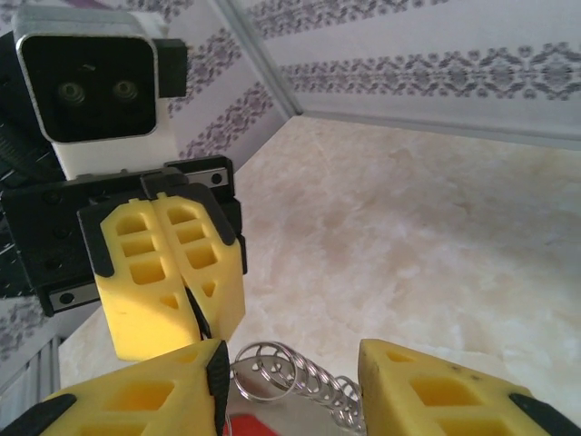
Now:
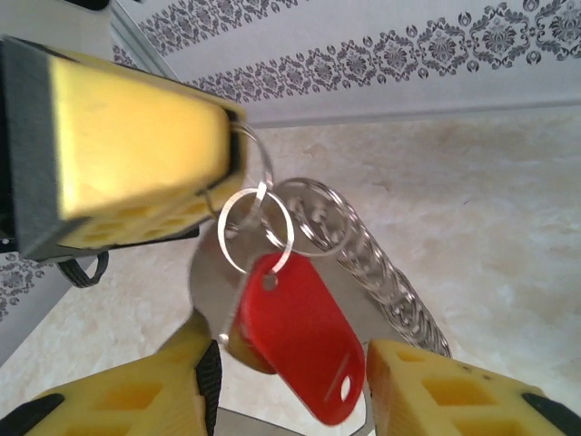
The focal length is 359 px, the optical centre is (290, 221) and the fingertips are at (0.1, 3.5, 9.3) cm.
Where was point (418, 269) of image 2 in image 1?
[484, 300]
